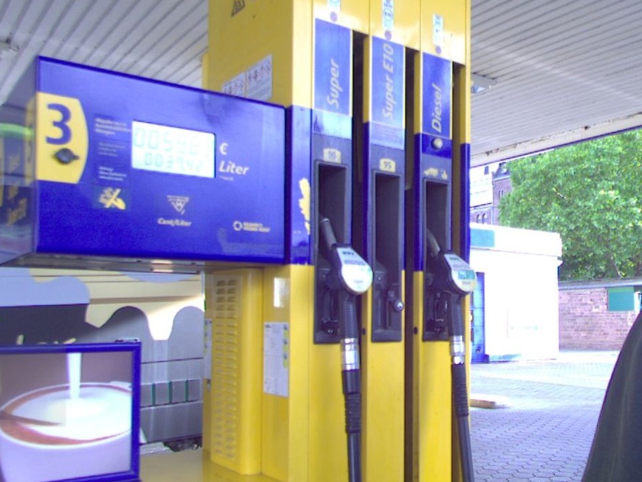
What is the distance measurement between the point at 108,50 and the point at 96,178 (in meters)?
0.25

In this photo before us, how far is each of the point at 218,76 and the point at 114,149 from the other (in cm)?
28

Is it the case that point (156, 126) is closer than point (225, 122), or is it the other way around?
point (156, 126)

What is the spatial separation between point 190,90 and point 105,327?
3.99 metres

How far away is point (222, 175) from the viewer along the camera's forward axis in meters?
1.38

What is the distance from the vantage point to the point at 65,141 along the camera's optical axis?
57.0 inches

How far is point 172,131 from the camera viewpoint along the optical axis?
5.29 feet

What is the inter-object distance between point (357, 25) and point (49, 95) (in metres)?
0.61

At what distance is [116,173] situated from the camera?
1300 millimetres

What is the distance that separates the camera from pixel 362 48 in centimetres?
152

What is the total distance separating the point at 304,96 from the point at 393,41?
26cm

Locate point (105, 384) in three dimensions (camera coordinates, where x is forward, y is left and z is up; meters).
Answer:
(5.20, 1.51, -1.00)

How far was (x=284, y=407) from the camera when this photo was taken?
11.0m

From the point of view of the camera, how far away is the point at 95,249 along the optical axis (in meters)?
1.40

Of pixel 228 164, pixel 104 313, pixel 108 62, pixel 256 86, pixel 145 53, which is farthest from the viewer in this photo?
pixel 104 313

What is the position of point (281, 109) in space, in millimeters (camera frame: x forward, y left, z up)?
(1459, 73, 253)

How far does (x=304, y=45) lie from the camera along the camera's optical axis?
176 cm

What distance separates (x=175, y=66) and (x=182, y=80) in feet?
0.17

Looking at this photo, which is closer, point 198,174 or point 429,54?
point 198,174

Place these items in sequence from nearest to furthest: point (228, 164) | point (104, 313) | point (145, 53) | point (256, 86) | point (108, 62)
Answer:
point (145, 53) < point (108, 62) < point (256, 86) < point (228, 164) < point (104, 313)

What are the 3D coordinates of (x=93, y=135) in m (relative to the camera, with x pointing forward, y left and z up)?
(1.48, 0.44, 0.20)

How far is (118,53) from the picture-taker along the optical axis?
1.31 meters
